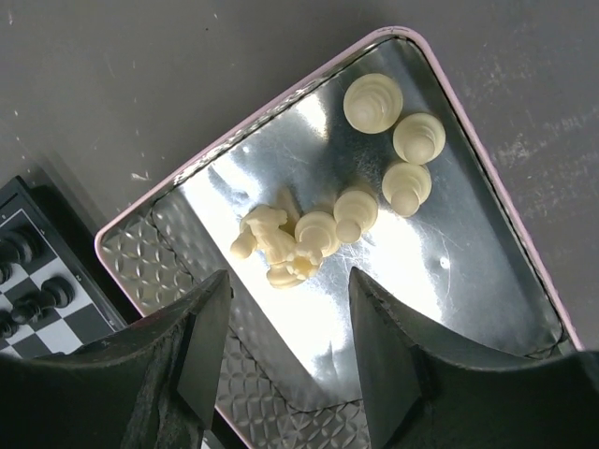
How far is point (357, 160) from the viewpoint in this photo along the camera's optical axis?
0.173 metres

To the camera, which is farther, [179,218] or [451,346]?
[179,218]

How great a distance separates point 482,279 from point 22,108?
0.908 ft

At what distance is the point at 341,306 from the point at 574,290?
11.4 cm

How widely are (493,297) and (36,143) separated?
278 millimetres

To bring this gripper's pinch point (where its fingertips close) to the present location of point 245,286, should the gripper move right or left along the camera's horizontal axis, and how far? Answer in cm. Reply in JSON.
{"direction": "left", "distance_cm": 2.8}

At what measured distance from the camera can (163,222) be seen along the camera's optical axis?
0.216 metres

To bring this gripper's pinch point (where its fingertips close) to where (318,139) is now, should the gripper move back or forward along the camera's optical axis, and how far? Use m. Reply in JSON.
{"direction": "forward", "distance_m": 0.025}

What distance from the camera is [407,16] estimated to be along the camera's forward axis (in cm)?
14.9

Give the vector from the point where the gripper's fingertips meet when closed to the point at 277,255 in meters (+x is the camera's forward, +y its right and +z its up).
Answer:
(0.029, -0.007, 0.006)

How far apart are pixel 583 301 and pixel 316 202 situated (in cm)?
13.7

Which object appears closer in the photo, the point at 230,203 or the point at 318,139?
the point at 318,139

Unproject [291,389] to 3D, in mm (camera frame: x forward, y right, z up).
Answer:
(243, -5, -108)

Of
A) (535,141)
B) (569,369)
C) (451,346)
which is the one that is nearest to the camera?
(569,369)

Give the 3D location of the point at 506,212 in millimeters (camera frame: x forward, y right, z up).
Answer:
(161, 92, 7)

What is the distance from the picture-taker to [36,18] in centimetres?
19.3

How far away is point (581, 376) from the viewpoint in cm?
3.5

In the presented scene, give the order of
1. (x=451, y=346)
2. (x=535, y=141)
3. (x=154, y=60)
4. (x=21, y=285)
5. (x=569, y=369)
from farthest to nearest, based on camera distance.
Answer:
(x=21, y=285), (x=154, y=60), (x=535, y=141), (x=451, y=346), (x=569, y=369)

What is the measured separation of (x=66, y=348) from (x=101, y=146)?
152mm

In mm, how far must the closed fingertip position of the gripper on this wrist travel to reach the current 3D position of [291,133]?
71

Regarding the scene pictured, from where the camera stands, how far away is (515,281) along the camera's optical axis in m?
0.176

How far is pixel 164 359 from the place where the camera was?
7.2 cm

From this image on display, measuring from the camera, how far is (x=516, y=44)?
143 mm

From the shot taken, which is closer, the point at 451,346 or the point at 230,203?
the point at 451,346

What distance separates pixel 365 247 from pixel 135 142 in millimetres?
140

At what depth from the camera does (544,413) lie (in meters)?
0.040

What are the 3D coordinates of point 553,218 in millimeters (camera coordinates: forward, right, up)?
(163, 114, 4)
